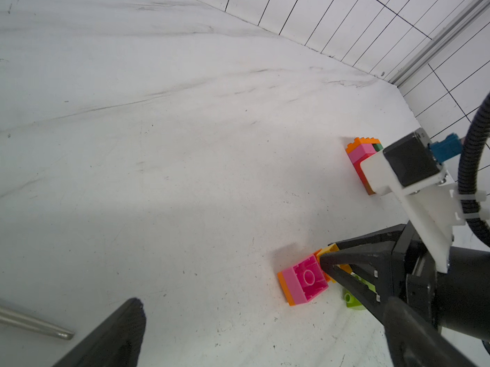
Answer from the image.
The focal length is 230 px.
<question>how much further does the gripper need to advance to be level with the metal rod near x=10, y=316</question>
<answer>The forward offset of the metal rod near x=10, y=316 from the gripper's fingertips along the gripper's pointing direction is 2.5 cm.</answer>
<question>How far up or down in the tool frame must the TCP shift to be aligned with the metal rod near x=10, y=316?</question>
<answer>The up/down offset of the metal rod near x=10, y=316 from the tool axis, in the gripper's own frame, is 4.1 cm down.</answer>
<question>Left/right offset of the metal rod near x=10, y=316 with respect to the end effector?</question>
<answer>The side-to-side move that centers the gripper on the metal rod near x=10, y=316 is 14.6 cm left.</answer>
